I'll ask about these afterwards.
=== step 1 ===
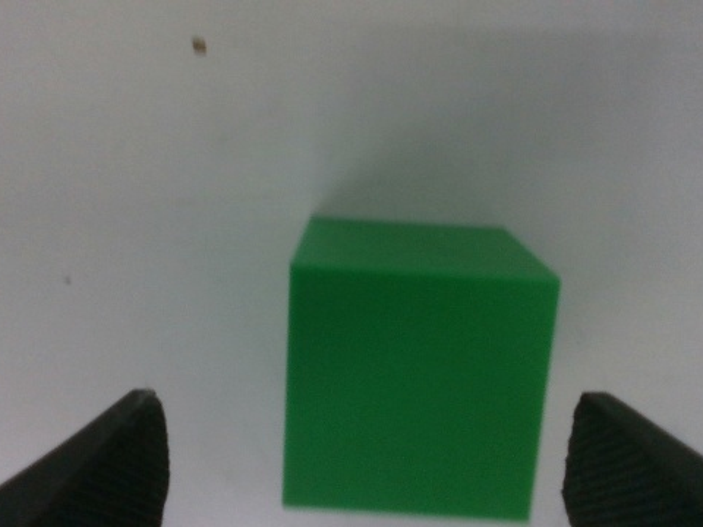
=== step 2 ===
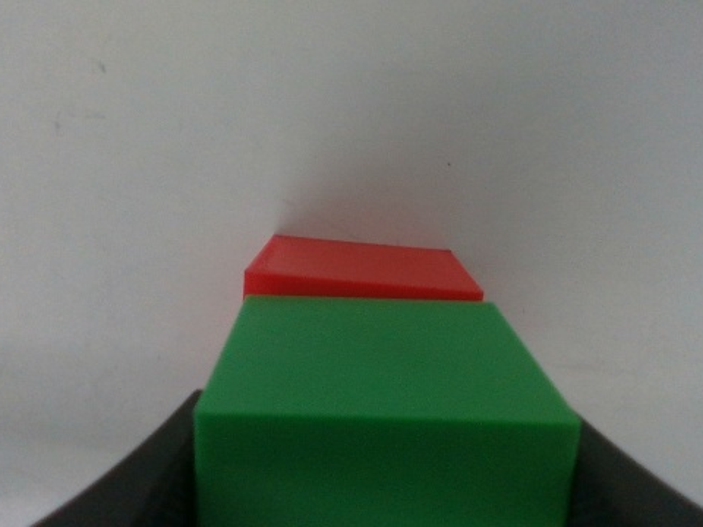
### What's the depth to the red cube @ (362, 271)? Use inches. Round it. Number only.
6

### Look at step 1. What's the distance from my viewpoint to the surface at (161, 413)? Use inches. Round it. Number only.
4

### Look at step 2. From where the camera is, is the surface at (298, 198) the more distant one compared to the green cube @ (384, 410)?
yes

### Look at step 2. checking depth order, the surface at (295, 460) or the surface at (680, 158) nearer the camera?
surface at (295, 460)

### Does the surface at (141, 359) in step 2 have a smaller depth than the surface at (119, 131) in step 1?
no

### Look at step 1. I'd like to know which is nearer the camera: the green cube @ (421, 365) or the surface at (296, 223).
green cube @ (421, 365)

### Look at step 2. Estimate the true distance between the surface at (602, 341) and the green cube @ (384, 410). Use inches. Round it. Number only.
5

